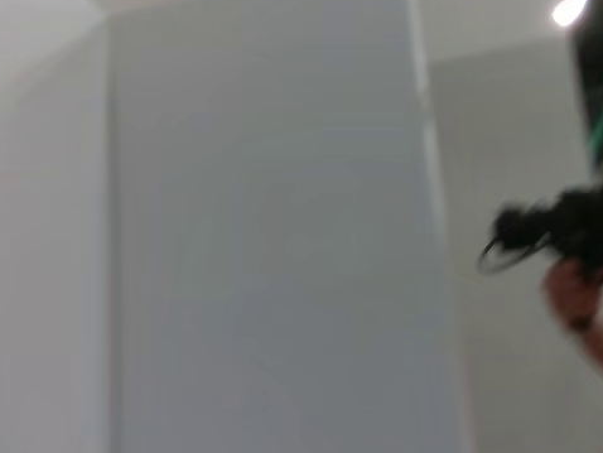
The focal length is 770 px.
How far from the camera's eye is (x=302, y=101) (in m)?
0.892

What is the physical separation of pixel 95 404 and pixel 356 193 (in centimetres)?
36.1

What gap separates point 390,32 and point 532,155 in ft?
3.101

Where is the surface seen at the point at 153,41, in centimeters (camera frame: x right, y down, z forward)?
(-18.2, -22.8, 96.5)

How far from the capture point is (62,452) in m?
0.746

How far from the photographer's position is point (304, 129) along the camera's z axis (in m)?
0.883

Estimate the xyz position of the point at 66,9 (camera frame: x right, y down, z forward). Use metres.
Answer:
(-0.267, -0.246, 0.896)

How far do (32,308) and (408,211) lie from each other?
1.296 feet

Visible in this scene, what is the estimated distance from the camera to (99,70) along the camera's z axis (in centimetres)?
94.6

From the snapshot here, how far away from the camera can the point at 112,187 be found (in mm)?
923

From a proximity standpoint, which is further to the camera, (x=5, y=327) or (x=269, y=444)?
(x=269, y=444)

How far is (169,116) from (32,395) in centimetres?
37.2

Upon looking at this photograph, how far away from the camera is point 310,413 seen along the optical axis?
0.807 metres

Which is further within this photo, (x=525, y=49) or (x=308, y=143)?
(x=525, y=49)

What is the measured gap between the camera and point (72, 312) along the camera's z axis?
0.803m

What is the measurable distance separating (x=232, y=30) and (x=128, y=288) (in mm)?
332

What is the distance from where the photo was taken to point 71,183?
845mm

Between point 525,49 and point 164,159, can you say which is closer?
point 164,159

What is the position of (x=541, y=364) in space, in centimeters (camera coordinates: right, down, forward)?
(50.3, 28.9, 159.9)

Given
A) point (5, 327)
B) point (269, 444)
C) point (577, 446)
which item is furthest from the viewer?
point (577, 446)

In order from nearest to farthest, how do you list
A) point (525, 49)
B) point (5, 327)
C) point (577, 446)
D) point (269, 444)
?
point (5, 327) < point (269, 444) < point (577, 446) < point (525, 49)

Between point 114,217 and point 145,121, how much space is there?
123 mm

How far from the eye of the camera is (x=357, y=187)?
852 mm
